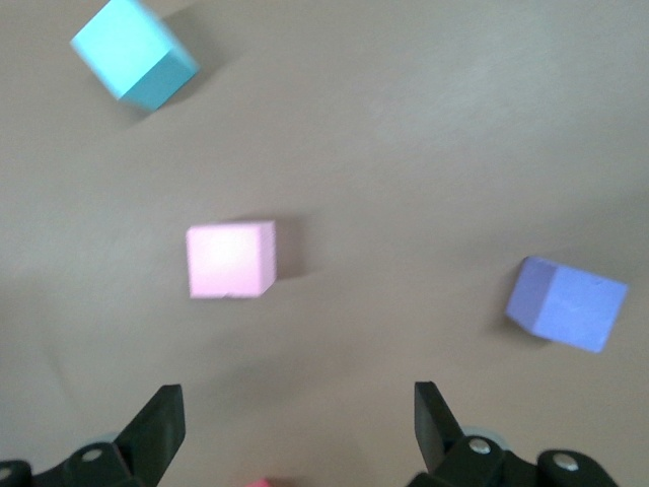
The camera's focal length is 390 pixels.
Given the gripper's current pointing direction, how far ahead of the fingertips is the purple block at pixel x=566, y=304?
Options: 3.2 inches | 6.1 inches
6.1 inches
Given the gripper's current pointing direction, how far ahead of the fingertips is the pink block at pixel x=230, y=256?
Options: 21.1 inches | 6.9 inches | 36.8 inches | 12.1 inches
6.9 inches
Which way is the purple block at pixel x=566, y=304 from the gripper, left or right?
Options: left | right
right
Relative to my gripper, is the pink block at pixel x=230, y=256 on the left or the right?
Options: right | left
left
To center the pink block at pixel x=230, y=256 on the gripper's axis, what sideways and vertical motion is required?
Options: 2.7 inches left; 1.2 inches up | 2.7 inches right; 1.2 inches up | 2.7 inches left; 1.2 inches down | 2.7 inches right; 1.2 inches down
2.7 inches left; 1.2 inches up
